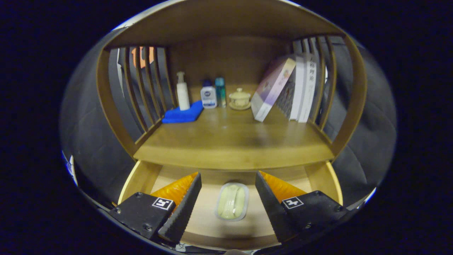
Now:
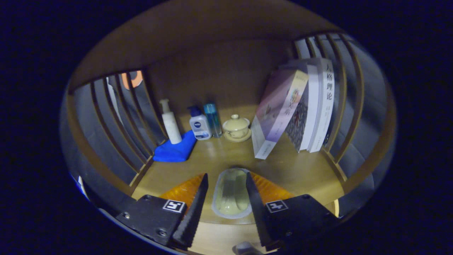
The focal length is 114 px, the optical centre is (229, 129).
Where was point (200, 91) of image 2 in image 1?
[213, 69]
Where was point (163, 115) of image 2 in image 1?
[178, 84]
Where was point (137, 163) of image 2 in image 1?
[148, 122]
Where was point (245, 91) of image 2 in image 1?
[249, 73]
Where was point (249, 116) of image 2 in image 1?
[250, 92]
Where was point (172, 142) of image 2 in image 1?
[181, 109]
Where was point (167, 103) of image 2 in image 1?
[183, 76]
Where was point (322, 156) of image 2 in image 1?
[309, 126]
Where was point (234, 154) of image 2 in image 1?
[236, 117]
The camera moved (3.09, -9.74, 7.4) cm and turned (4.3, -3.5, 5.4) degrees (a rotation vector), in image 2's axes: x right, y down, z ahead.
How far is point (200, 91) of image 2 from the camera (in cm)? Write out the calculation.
In image 1: (213, 69)
Lens distortion: too large to triangulate
Estimated depth: about 34.2 cm
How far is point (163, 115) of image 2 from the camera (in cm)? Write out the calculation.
In image 1: (178, 84)
Lens distortion: too large to triangulate
Estimated depth: about 34.3 cm
